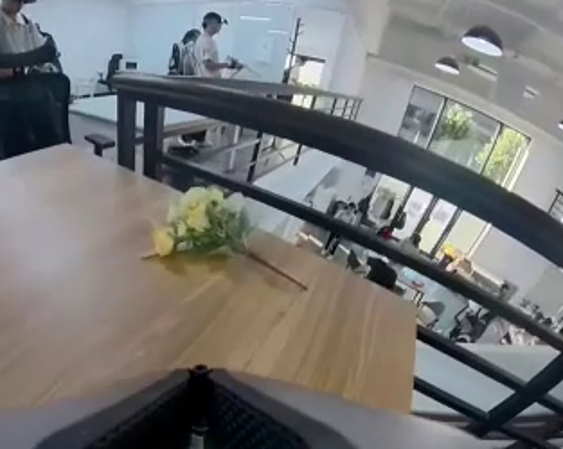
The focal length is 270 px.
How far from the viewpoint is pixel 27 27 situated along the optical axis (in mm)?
809

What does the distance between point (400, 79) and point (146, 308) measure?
7.042 metres

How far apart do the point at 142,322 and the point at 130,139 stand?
757 mm

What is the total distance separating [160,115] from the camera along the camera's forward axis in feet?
2.467

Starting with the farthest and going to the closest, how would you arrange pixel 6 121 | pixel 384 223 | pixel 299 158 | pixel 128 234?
pixel 384 223
pixel 299 158
pixel 6 121
pixel 128 234

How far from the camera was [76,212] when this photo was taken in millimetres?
468

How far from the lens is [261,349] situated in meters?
0.356

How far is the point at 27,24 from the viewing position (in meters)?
0.812

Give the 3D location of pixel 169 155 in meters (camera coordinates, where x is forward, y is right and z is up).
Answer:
(0.797, -0.345, 0.227)

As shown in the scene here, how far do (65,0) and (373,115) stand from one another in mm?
6750

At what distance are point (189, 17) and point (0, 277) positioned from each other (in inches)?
224.75

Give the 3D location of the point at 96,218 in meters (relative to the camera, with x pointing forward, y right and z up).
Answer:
(0.476, -0.382, 0.016)

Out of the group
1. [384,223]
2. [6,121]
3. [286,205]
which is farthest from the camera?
[384,223]

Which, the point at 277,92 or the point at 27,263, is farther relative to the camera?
the point at 277,92

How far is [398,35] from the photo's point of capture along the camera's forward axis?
17.714ft

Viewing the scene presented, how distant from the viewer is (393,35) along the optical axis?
17.830 feet

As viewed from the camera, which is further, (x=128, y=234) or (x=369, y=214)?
(x=369, y=214)

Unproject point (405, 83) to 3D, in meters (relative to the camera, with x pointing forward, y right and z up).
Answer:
(5.806, 2.894, 3.085)

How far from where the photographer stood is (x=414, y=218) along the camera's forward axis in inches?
264.59

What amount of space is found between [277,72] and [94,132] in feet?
12.873

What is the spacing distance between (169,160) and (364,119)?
6440 mm

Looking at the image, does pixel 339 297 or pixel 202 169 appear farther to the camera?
pixel 202 169

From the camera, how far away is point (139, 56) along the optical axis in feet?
14.903
